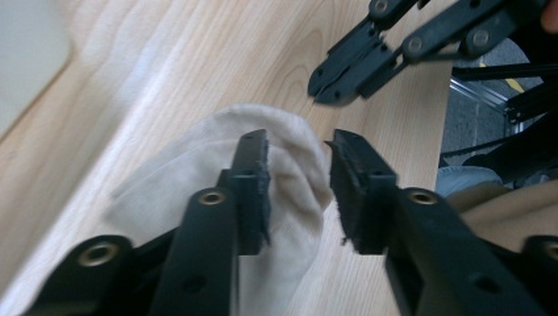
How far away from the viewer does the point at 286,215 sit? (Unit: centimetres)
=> 14.5 cm
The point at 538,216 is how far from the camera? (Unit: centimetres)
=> 20.9 cm
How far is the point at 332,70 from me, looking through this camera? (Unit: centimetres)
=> 12.8 cm
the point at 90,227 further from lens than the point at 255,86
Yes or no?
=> no
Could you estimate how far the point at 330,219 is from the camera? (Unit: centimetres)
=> 17.1 cm
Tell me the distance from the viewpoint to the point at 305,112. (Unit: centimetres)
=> 18.9 cm
